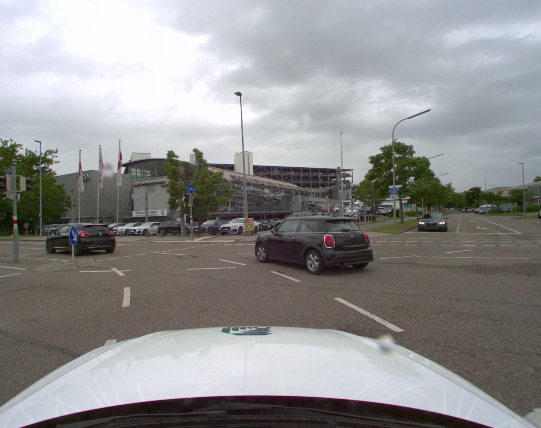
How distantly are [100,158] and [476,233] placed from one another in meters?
31.3

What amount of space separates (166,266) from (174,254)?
3.16 metres

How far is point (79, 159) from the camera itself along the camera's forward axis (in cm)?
2925

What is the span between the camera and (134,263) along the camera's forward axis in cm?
994

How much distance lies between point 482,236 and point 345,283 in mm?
15311

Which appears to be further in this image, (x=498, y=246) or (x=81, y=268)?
(x=498, y=246)

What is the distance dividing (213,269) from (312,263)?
274 centimetres

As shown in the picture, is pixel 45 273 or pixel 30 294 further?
pixel 45 273

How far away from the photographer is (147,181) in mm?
50091

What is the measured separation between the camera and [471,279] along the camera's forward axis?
6747mm

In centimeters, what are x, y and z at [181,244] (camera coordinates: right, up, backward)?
(-527, -177, -1720)

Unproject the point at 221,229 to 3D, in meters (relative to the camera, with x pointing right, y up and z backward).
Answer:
(-4.14, -1.24, -24.53)

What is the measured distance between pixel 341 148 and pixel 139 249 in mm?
20317

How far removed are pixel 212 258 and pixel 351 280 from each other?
5.68 metres

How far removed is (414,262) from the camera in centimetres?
892

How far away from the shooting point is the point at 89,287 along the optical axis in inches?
250

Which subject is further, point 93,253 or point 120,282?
point 93,253

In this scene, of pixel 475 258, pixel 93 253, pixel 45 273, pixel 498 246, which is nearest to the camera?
pixel 45 273

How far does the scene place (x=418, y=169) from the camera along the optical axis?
88.1 ft

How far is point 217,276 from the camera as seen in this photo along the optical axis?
728 centimetres

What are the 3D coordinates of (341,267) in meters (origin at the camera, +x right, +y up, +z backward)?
(1.88, -1.42, -8.40)

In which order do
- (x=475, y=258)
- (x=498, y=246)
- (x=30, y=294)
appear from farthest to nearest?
(x=498, y=246)
(x=475, y=258)
(x=30, y=294)

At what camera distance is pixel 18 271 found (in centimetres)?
859
